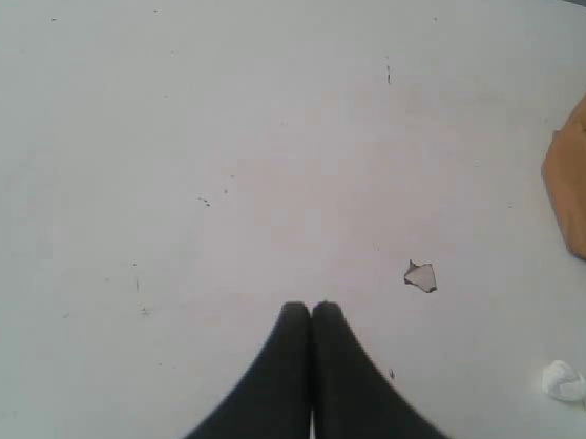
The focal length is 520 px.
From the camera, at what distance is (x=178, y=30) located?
421mm

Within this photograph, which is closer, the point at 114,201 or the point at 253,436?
the point at 253,436

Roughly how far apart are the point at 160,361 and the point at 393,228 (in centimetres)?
16.8

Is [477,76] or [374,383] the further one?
[477,76]

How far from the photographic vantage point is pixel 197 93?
0.378 meters

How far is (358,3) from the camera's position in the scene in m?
0.522

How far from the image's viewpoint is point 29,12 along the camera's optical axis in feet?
1.291

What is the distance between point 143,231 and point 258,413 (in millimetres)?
233

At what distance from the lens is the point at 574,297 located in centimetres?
33.4

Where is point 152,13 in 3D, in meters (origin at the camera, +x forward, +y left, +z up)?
(0.429, 0.116, 0.172)

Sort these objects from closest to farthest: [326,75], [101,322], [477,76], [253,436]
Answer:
[253,436], [101,322], [326,75], [477,76]

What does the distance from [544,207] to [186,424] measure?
0.295 meters

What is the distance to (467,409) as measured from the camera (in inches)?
10.57

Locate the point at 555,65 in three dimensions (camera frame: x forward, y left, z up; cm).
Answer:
(53.0, -27.1, 15.9)

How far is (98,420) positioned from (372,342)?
13.8 cm

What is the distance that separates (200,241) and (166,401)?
3.59 inches

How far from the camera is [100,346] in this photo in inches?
9.72

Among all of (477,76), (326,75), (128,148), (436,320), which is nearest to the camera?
(436,320)

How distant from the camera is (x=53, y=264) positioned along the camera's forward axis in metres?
0.268

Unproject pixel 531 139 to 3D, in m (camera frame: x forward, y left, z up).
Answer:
(0.437, -0.203, 0.068)

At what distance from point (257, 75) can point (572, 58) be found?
1.189ft

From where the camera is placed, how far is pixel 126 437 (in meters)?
0.225

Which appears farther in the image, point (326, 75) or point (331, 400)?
point (326, 75)
